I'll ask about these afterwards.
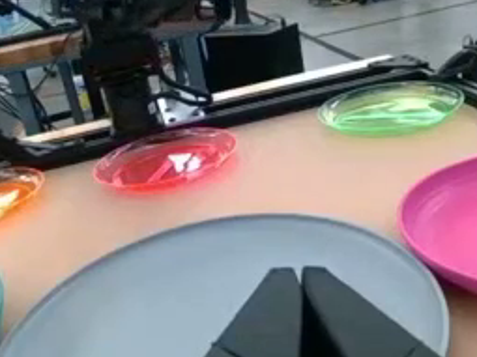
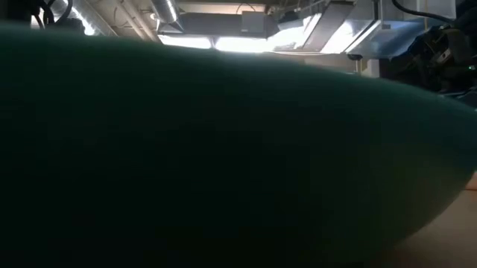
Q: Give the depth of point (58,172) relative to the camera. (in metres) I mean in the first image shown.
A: 0.735 m.
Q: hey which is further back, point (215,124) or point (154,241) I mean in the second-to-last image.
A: Point (215,124).
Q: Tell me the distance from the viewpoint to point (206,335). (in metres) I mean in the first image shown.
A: 0.365 m.
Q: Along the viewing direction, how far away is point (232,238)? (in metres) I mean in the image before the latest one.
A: 0.462 m.
